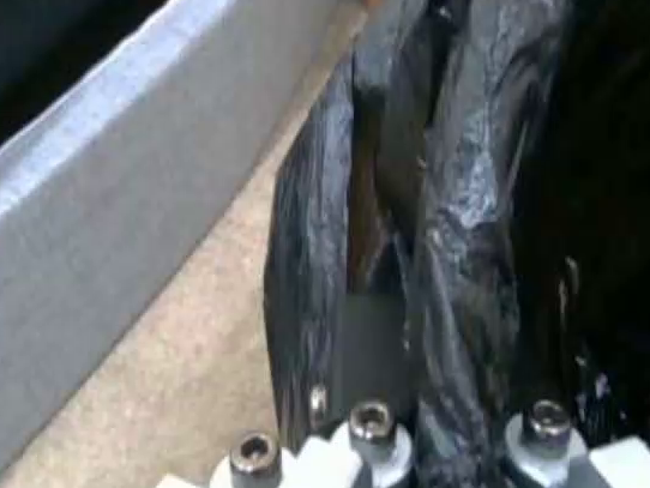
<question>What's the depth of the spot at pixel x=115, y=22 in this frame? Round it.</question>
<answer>53 cm.</answer>
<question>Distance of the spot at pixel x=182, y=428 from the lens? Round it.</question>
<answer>53 cm.</answer>
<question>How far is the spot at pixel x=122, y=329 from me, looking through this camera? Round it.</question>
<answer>58 cm.</answer>
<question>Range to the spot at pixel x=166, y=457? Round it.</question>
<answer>52 cm.</answer>
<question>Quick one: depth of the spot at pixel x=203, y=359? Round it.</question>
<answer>57 cm.</answer>
